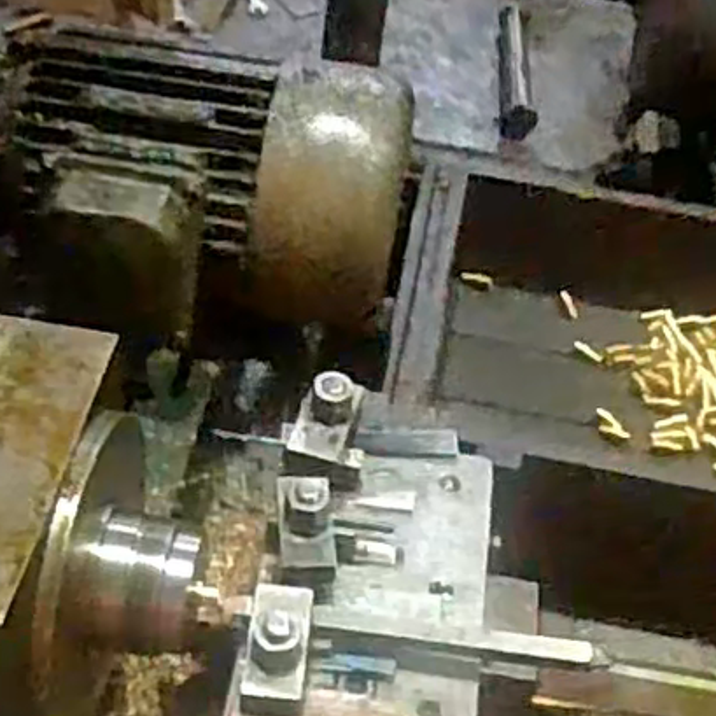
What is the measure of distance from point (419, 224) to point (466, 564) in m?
0.352

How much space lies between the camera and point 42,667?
1.289 ft

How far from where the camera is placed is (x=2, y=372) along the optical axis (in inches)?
17.64

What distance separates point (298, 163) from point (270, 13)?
1.409 feet

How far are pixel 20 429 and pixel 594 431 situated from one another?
49.7cm

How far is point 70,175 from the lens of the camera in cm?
64.2

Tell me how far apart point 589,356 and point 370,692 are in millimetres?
472

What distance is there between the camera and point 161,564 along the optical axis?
0.448 meters

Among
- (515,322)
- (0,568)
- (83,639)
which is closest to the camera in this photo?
(0,568)

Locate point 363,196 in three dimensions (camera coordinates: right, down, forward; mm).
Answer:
(2, -97, 672)

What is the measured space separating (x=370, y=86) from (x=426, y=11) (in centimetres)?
41.0

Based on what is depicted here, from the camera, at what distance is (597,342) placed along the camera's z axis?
2.914ft

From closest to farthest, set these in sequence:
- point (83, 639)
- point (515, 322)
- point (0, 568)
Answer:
1. point (0, 568)
2. point (83, 639)
3. point (515, 322)

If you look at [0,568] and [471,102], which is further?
[471,102]

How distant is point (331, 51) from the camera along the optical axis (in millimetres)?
974

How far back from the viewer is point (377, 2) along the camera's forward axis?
0.972 m

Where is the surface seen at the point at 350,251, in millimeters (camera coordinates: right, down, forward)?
(-5, -65, 678)

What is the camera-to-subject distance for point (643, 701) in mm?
571

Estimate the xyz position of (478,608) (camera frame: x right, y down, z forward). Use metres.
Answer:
(0.058, 0.120, 0.508)

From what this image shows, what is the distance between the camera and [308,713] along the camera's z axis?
431mm

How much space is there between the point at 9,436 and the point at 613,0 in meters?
0.907

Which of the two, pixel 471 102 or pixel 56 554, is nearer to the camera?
pixel 56 554
